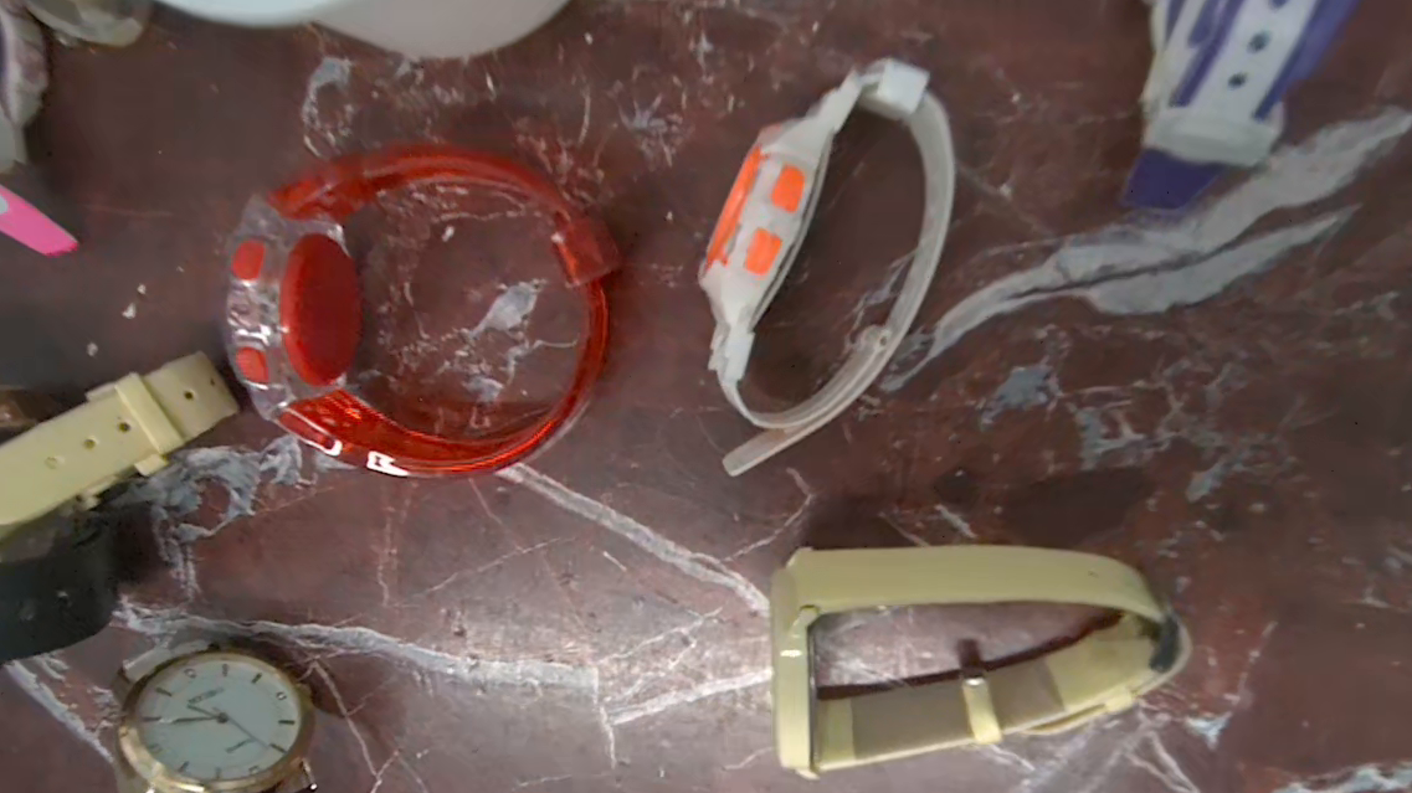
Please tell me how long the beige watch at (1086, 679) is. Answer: About 0.077 m.
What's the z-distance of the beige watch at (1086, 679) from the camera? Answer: About 0.165 m.
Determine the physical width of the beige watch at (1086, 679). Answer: About 0.038 m.
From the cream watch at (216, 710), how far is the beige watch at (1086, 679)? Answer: About 0.194 m.
